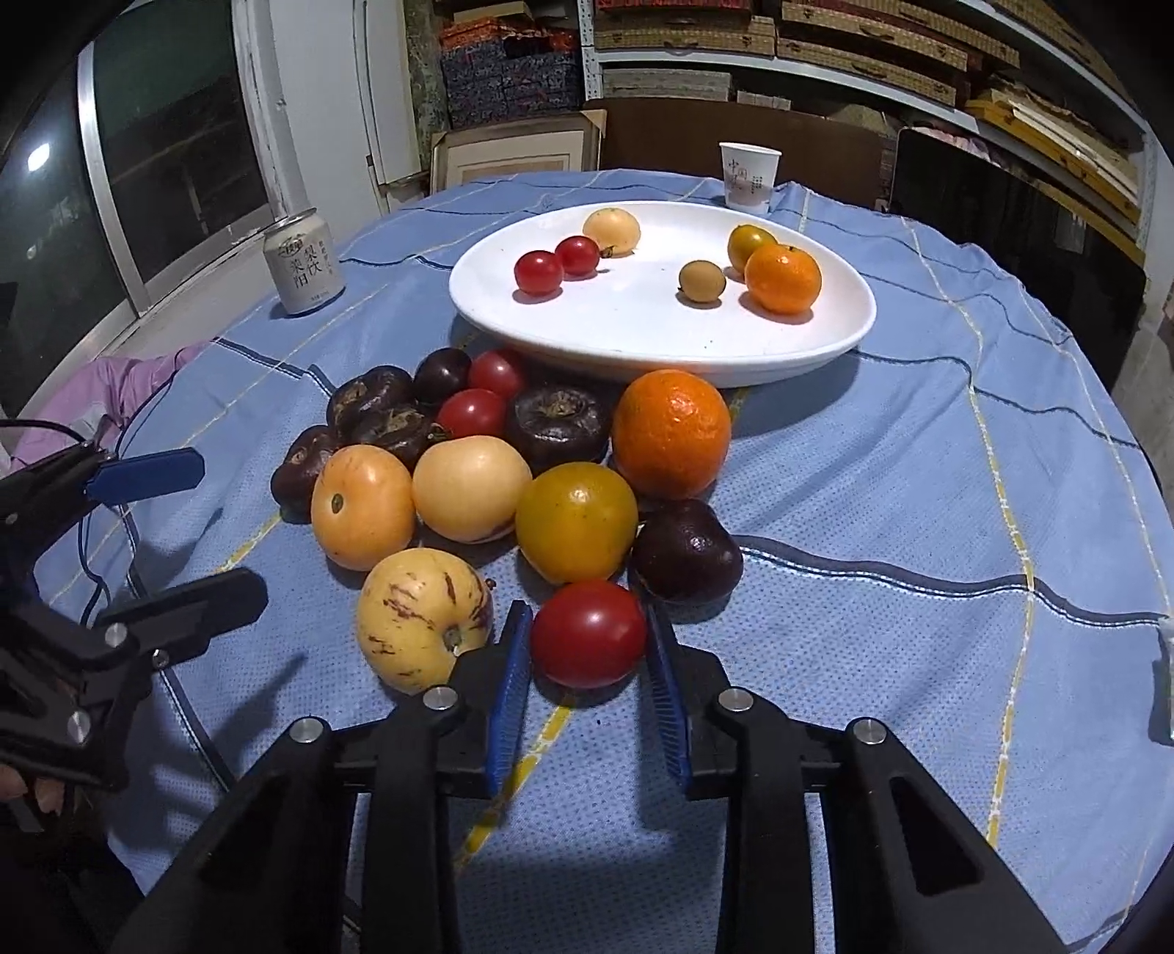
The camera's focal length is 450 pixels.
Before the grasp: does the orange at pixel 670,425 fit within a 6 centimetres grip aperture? yes
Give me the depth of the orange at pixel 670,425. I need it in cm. 14.0 centimetres
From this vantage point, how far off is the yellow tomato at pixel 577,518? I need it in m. 0.125 metres
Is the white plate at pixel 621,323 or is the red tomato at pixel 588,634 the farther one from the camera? the white plate
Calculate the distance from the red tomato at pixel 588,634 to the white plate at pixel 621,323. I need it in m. 0.185 metres
